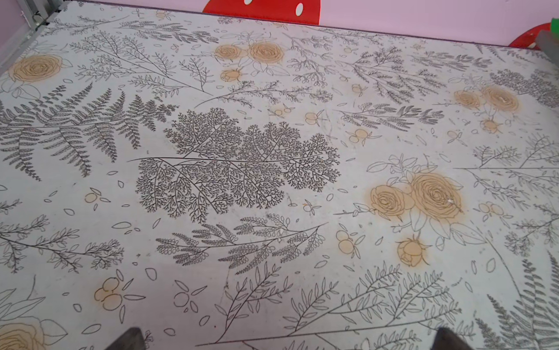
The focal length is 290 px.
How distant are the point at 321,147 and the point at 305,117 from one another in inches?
1.44

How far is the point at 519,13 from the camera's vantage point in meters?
0.384

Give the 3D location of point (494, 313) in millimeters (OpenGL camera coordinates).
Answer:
(134, -81, -176)

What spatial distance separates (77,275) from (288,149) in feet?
0.528

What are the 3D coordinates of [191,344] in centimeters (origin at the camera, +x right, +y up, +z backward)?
(-4.6, -8.4, -15.9)

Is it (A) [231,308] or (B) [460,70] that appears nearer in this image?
(A) [231,308]

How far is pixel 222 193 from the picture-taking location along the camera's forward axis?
21.5cm

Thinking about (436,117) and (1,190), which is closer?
(1,190)

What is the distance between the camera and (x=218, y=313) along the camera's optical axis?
0.168m

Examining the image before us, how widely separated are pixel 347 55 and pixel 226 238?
0.248 meters

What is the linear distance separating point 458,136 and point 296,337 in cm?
22.6

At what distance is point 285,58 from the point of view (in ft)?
1.057

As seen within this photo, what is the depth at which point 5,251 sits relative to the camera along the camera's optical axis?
0.182 metres

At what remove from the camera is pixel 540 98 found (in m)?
0.316

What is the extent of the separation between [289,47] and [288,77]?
53 millimetres

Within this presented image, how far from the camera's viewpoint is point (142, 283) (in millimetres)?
175

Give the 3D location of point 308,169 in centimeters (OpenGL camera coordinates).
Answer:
(2.4, 0.4, -23.3)

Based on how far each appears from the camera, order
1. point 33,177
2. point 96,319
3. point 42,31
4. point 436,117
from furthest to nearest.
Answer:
point 42,31 > point 436,117 > point 33,177 > point 96,319

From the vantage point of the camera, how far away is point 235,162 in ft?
0.763

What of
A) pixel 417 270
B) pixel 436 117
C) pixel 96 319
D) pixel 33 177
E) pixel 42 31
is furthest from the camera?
pixel 42 31

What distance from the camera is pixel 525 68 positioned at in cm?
35.0

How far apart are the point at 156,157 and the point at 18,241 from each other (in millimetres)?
93
